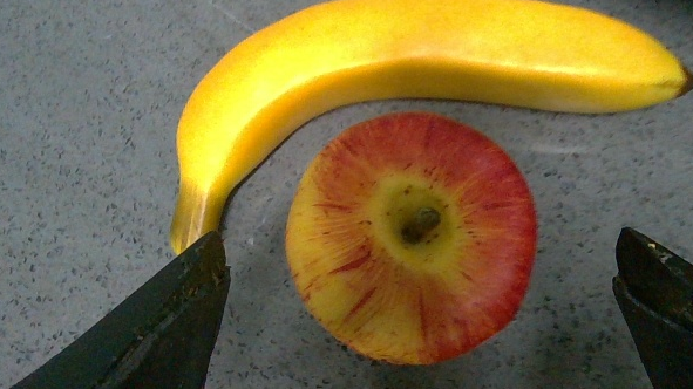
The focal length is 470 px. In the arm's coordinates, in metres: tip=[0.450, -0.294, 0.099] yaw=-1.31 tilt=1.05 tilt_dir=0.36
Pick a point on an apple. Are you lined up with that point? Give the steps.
Apple: at (410, 237)
Going straight down, the gripper lands at: (413, 251)
Offset right in the picture ≈ -0.001 m
Offset up in the picture ≈ 0.004 m
Picture right, in the arm's axes = (cos(yaw), sin(yaw)) = (cos(-1.31), sin(-1.31)) = (0.258, -0.966)
Picture up, in the arm's axes = (-sin(yaw), cos(yaw)) = (0.966, 0.258)
Move = offset right × picture right + offset up × picture up = -0.001 × (0.258, -0.966) + 0.004 × (0.966, 0.258) = (0.004, 0.002) m
Goal = tip + move = (0.450, -0.294) + (0.004, 0.002) = (0.454, -0.292) m
Distance to move = √(0.004² + 0.002²) = 0.004 m
Lined up (within 0.02 m)? 0.004 < 0.02, so yes
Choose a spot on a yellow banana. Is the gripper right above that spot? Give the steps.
Yellow banana: at (406, 67)
Going straight down, the gripper lands at: (413, 251)
Offset right in the picture ≈ -0.002 m
Offset up in the picture ≈ 0.074 m
Picture right, in the arm's axes = (cos(yaw), sin(yaw)) = (cos(-1.31), sin(-1.31)) = (0.258, -0.966)
Picture up, in the arm's axes = (-sin(yaw), cos(yaw)) = (0.966, 0.258)
Move = offset right × picture right + offset up × picture up = -0.002 × (0.258, -0.966) + 0.074 × (0.966, 0.258) = (0.071, 0.021) m
Goal = tip + move = (0.450, -0.294) + (0.071, 0.021) = (0.521, -0.273) m
Distance to move = √(0.071² + 0.021²) = 0.074 m
Lined up (within 0.02 m)? 0.074 ≥ 0.02, so no
